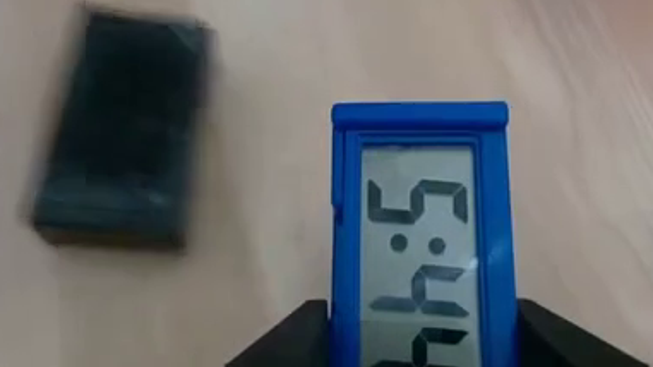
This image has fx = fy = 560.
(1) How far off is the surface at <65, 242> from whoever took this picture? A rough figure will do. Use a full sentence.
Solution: In this image, the depth of the surface at <65, 242> is roughly 0.14 m.
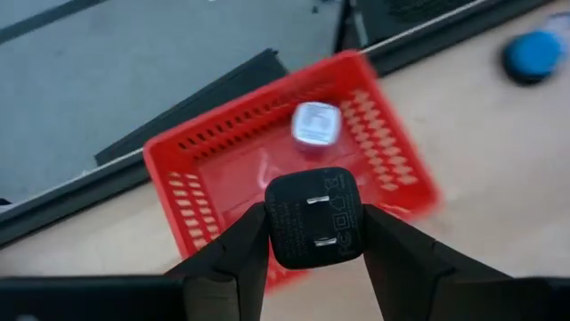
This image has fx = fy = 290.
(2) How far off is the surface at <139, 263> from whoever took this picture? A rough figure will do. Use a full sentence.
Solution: In this image, the depth of the surface at <139, 263> is roughly 0.21 m.
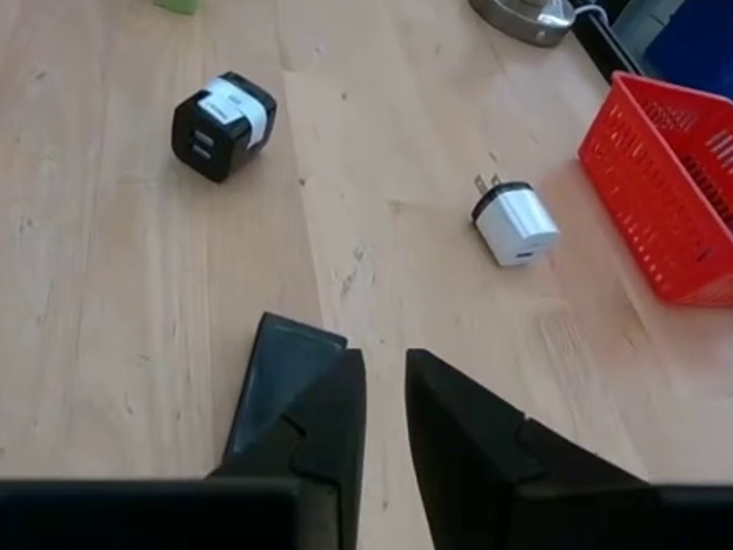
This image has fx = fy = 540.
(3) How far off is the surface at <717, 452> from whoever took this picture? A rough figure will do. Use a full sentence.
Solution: In this image, the depth of the surface at <717, 452> is roughly 0.27 m.
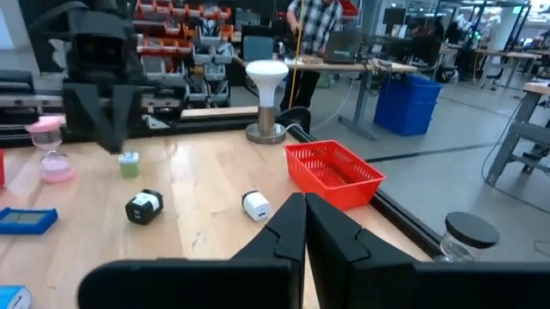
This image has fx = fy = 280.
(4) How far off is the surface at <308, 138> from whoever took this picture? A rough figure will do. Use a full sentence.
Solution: In this image, the depth of the surface at <308, 138> is roughly 0.65 m.
